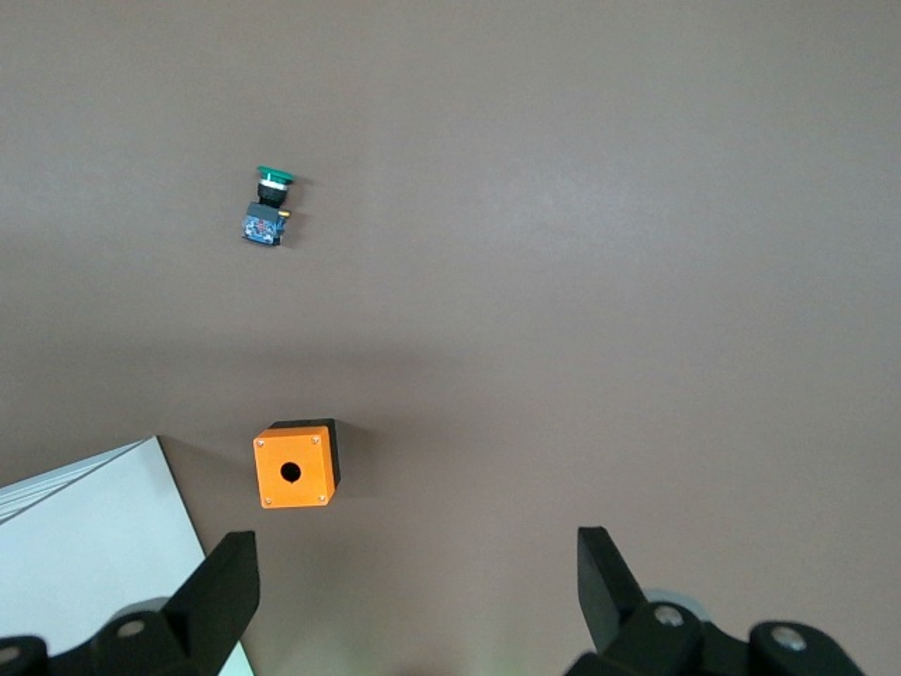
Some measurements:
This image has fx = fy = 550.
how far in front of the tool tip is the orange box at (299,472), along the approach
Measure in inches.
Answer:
roughly 15.8 inches
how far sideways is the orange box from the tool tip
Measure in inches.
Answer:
left: 5.9 inches
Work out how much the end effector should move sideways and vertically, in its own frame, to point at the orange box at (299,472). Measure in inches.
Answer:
left: 5.9 inches, then down: 5.0 inches
